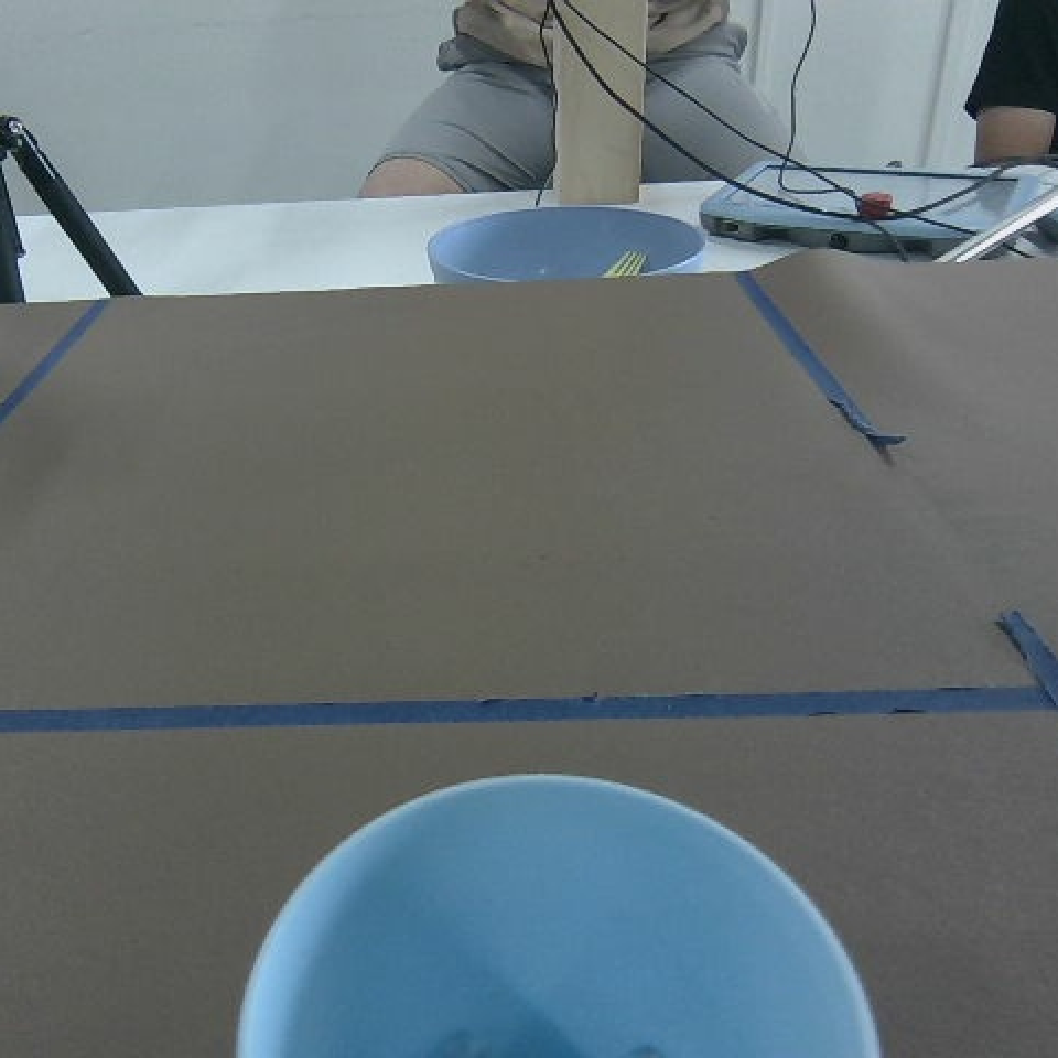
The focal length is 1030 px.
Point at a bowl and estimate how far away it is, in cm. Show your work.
Position in the image: (545, 241)
Edges: (428, 248), (703, 236)
Span in the image = sqrt((703 - 428)^2 + (248 - 236)^2) = 275 px
Physical span ≈ 19.8 cm
Distance from the camera = focal length * physical span / span in the image = 1030 * 19.8 / 275 = 74.2 cm
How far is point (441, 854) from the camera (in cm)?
15.3
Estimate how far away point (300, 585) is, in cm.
36.5
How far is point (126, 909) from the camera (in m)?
0.249
